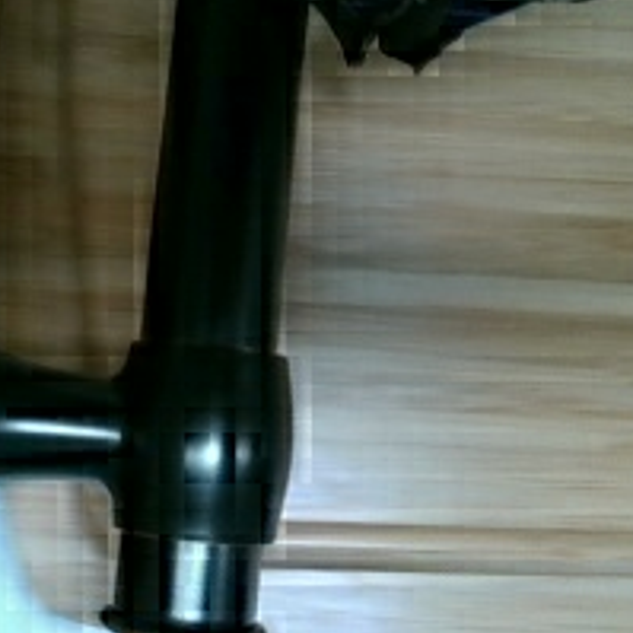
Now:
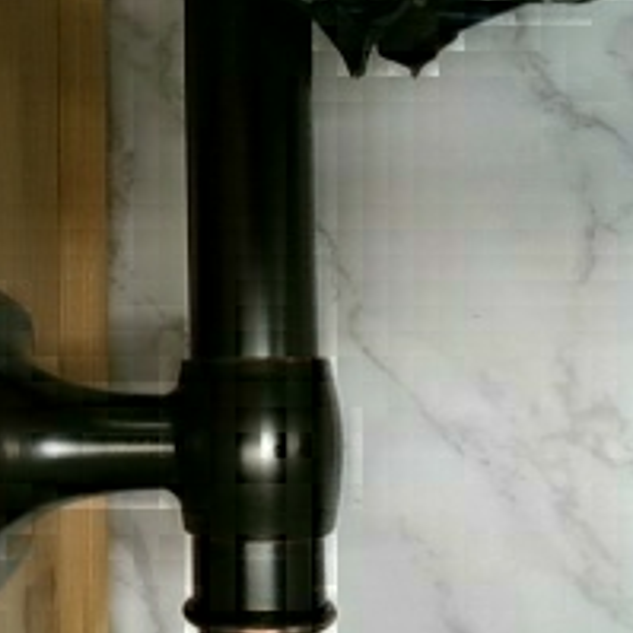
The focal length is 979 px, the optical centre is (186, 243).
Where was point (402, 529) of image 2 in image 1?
out of view
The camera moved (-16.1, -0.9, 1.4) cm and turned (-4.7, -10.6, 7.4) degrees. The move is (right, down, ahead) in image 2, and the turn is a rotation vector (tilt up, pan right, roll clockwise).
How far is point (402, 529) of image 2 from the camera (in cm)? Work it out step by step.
Match in image 1: out of view, so can't triangulate
Estimated depth ~ 21.1 cm
